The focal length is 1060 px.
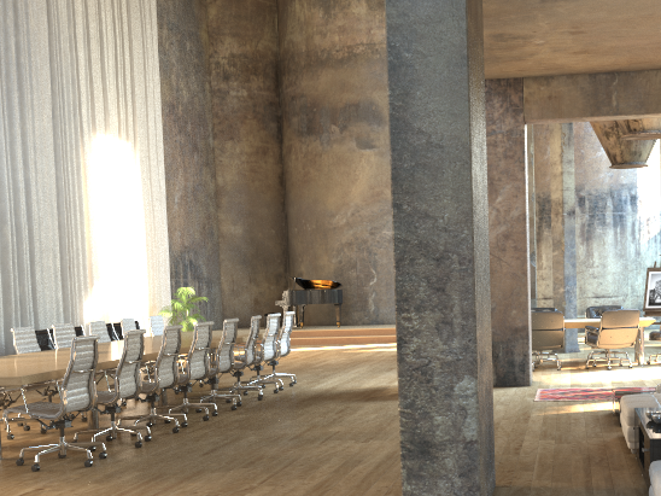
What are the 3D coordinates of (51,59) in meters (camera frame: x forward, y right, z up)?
(19.73, -4.87, 3.25)

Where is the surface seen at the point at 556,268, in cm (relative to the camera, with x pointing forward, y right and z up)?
(1921, 413, -36)

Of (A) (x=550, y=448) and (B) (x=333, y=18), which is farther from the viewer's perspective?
(B) (x=333, y=18)

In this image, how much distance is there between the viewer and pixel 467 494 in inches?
225

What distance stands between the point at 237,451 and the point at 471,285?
372 cm

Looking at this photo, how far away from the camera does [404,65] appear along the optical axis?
5.87 meters

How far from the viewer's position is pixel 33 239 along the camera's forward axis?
60.5ft

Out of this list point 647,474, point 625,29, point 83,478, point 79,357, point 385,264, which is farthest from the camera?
point 385,264

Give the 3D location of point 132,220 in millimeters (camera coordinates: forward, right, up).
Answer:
(22691, -4085, 534)

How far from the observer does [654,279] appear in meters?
22.0

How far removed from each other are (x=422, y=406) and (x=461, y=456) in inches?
13.9

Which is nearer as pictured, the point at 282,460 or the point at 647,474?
the point at 647,474

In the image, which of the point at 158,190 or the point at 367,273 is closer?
the point at 158,190

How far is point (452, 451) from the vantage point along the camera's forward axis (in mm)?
5751

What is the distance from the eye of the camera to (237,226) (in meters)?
28.7

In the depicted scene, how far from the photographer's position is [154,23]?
24609mm

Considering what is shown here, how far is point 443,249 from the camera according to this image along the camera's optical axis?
5795 millimetres

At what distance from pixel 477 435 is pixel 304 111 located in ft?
75.8

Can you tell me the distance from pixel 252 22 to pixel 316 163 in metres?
4.26

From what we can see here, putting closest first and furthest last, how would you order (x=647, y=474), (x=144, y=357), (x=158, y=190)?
(x=647, y=474) → (x=144, y=357) → (x=158, y=190)

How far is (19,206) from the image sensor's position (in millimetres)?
18125

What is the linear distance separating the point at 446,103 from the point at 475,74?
505mm

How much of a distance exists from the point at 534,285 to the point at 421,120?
14.7 metres
